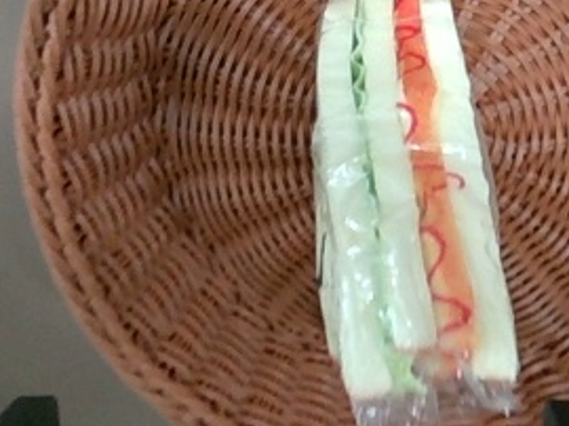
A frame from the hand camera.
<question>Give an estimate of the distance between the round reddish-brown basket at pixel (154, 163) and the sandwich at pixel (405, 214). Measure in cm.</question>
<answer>approximately 13.4 cm</answer>
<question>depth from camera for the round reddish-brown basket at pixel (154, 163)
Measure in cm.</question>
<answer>approximately 33.9 cm</answer>
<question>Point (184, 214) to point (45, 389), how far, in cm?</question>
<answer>approximately 11.8 cm</answer>
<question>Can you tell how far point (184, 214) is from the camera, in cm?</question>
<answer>approximately 34.8 cm</answer>
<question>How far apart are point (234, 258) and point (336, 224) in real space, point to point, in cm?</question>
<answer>approximately 11.1 cm</answer>
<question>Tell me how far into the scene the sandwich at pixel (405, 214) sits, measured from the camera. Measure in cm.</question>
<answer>approximately 24.0 cm</answer>
